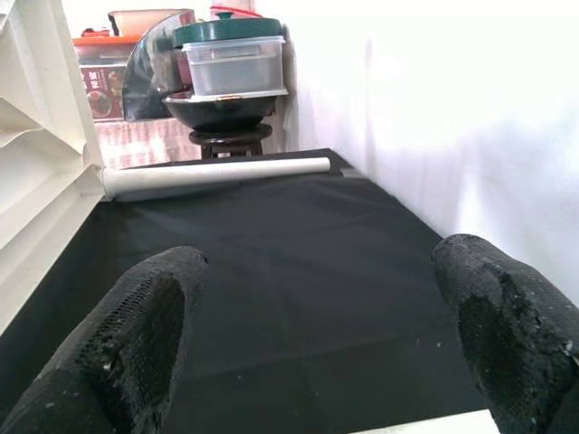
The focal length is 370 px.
Q: how far away is the spot at <510, 177> from the camera in this shot
(in millimeters) Tell me briefly.
A: Somewhere near 333 millimetres.
Q: Find the distance between the spot at <184, 298> and the camera. (in millimeters) Tell me briefly.
A: Roughly 82 millimetres from the viewpoint.
Q: How far is the spot at <484, 176> from where the picture was taken (millimeters)? Tell me briefly.
A: Maybe 367 millimetres.
Q: Quick check: how far is the spot at <175, 88> from the spot at <312, 387> (millimeters)? Tell me briefly.
A: roughly 1374 millimetres
Q: Give the depth of the spot at <312, 387> relative to the camera. (in millimeters) Answer in a sentence.
A: I'd estimate 248 millimetres.
Q: From where the camera sits, does the spot at <356, 369> lie nearer than the spot at <175, 88>?
A: yes
Q: Checking: how far is the spot at <519, 352> from my camera right now (millimeters)? Answer in a sentence.
A: The camera is 66 millimetres from the spot at <519, 352>.
Q: I'm wondering how far the spot at <184, 298> is from the spot at <356, 369>. (in millimeters) Tell me briefly.
A: Looks like 213 millimetres.
